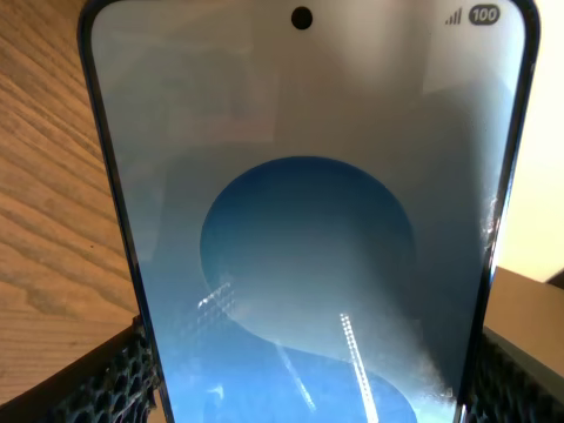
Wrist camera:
<question>Under 10 cm from the camera, the surface at <187, 53>?</question>
<answer>Yes.</answer>
<question>Depth reading at the surface at <514, 64>? I need it in centimeters. Roughly is fine. Digits only.</question>
<answer>6</answer>
<question>Going by depth from the camera, is the surface at <542, 150> the nearer one relative to the surface at <508, 394>?</question>
<answer>No.</answer>
